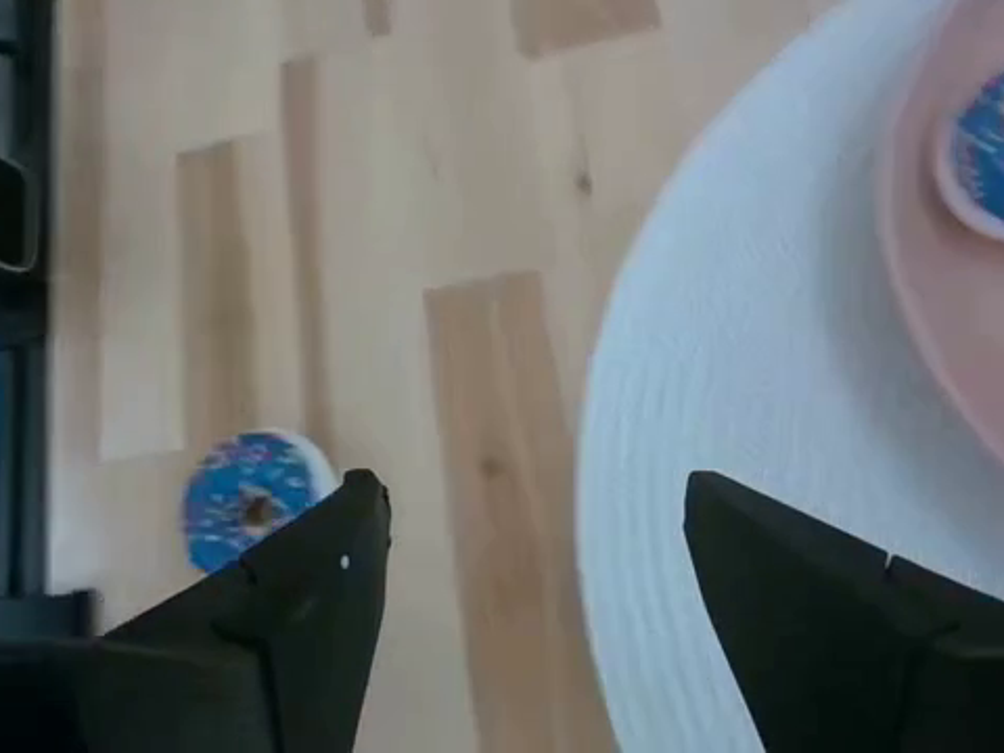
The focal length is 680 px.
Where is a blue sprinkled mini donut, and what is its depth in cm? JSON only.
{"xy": [260, 480], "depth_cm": 19.6}
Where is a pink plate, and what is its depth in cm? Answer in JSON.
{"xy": [986, 293], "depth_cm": 17.1}
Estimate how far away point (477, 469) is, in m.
0.20
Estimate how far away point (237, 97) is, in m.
0.25
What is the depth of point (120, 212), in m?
0.25
